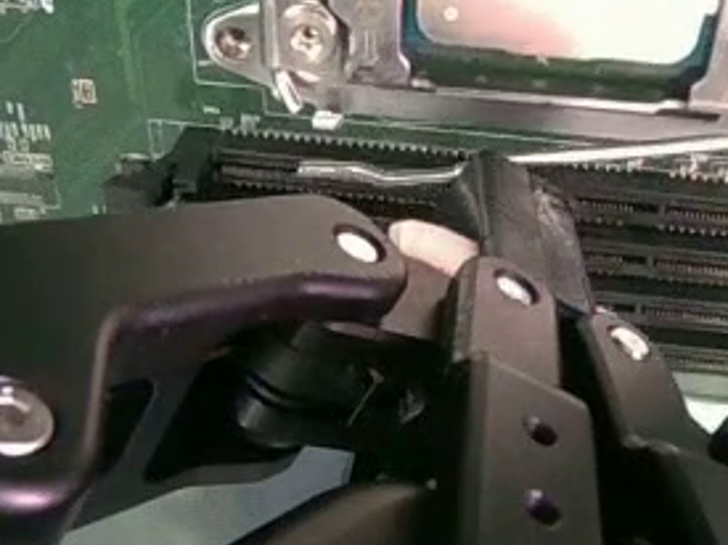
Query: For this image, determine the depth of point (451, 496). (Unit: centimeters) Number only.
Result: 8.2
Query: How far would I have to move to get from point (448, 310) to point (647, 451) in a straight line (centimeters)? Number only.
Result: 2.6
Query: distance camera point (517, 366)
(Unit: centimeters) Number only.
Result: 10.5
Query: Tell me how far into the scene point (33, 93) sits, measured from the camera. (Unit: centimeters) Number only.
Result: 17.4
Query: Compute the depth of point (448, 310) in camera coordinates. (Unit: centimeters) Number only.
Result: 11.4
Query: Depth to point (647, 451), please. (Unit: centimeters) Number only.
Result: 10.2
